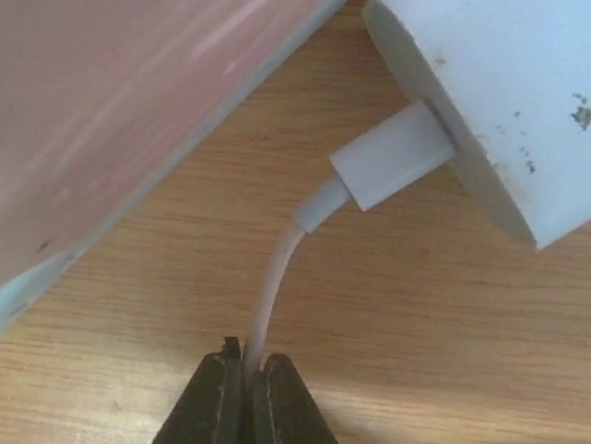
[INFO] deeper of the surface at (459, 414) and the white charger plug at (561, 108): The surface at (459, 414)
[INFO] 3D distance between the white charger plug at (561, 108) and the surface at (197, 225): 62 millimetres
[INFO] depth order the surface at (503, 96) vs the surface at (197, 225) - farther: The surface at (197, 225)
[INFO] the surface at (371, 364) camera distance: 111 millimetres
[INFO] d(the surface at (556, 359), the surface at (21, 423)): 101 millimetres
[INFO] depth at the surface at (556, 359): 110 millimetres
